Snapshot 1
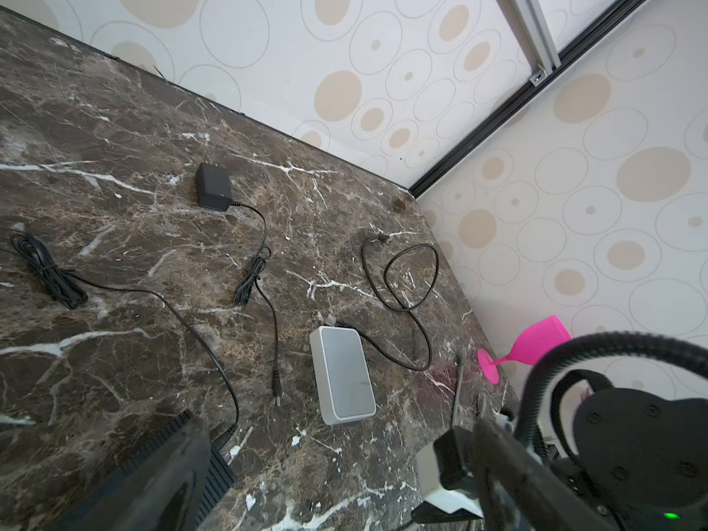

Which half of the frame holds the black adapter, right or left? left
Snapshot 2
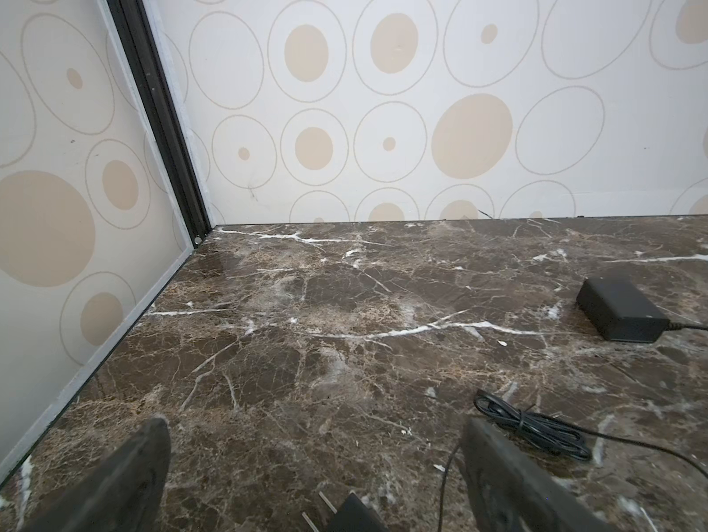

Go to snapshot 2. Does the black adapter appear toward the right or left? right
